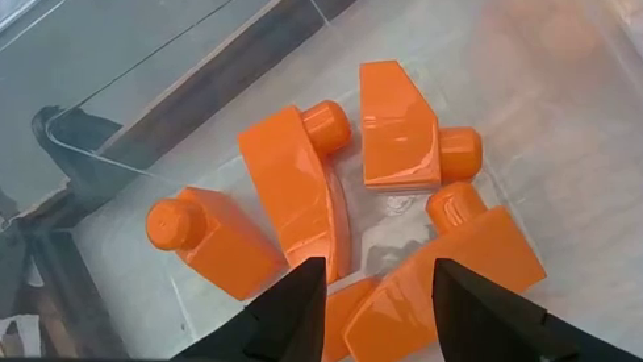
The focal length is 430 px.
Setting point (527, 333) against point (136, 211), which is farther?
point (136, 211)

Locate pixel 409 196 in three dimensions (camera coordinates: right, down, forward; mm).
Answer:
(49, 9, 238)

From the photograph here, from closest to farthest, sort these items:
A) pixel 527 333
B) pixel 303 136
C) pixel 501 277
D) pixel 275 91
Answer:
pixel 527 333
pixel 501 277
pixel 303 136
pixel 275 91

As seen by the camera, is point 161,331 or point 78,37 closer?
point 78,37

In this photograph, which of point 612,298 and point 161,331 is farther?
point 161,331

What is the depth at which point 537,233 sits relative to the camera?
219mm

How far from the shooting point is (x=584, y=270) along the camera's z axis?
211mm

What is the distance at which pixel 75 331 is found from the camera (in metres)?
0.28

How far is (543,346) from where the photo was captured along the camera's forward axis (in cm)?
5.9

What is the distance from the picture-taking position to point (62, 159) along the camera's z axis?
26.4cm

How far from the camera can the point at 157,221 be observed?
21.5 centimetres

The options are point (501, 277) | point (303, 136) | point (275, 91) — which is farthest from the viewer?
point (275, 91)

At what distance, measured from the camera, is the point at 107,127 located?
0.857ft

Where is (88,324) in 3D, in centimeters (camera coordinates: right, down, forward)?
(-15.6, 9.6, 28.0)

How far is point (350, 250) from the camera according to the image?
241 millimetres

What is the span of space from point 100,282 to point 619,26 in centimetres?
34.8

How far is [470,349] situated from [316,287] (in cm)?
3.2

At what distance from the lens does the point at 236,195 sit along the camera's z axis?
269 mm

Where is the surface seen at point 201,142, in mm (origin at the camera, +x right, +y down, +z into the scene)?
(-78, -25, 281)

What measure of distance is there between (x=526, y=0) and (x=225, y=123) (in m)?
0.19

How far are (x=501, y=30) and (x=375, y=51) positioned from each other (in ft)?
0.23

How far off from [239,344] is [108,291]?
26.9 cm

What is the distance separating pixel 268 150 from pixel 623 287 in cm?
19.3
